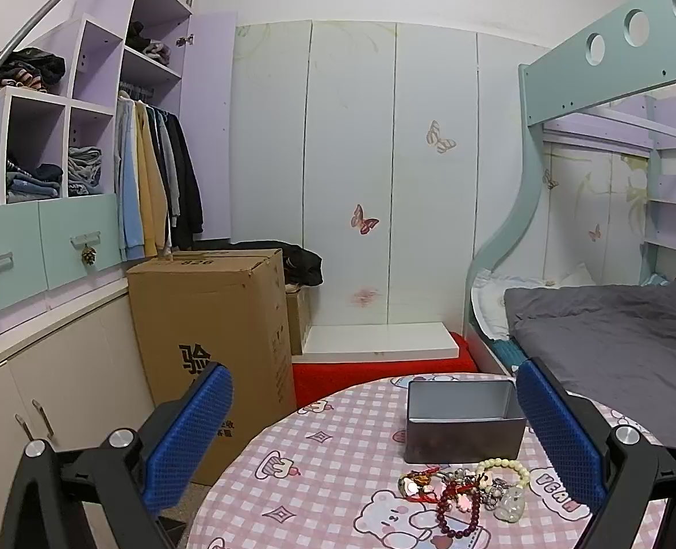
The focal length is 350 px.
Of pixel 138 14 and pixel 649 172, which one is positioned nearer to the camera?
pixel 138 14

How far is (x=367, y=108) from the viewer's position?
145.0 cm

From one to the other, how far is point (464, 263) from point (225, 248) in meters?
1.096

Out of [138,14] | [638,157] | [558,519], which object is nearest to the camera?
[558,519]

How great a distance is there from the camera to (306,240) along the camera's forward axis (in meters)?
1.599

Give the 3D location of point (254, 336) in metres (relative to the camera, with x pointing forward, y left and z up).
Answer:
(0.947, 0.229, -0.169)

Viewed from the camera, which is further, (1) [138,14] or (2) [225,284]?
(1) [138,14]

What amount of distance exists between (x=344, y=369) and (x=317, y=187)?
0.783 metres

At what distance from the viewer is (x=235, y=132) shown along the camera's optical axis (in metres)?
1.497

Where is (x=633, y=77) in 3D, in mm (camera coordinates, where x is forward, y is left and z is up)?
(613, -807, 552)

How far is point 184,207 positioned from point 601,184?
2.005 metres

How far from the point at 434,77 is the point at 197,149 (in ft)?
3.666

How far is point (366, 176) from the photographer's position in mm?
1522

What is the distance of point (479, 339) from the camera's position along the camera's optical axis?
1.425 m

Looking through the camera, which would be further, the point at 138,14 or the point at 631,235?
the point at 631,235

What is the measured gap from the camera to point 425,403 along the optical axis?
0.452 metres

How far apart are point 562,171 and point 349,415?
1.602m

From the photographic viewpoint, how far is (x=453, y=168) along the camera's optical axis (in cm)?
148.7

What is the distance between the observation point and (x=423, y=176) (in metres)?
1.505

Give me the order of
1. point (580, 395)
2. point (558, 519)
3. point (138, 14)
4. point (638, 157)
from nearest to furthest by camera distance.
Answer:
1. point (558, 519)
2. point (580, 395)
3. point (138, 14)
4. point (638, 157)

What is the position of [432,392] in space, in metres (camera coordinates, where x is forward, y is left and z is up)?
(0.446, -0.124, -0.160)

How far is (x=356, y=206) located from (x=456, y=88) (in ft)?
2.386

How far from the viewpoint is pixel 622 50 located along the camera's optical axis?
620 mm
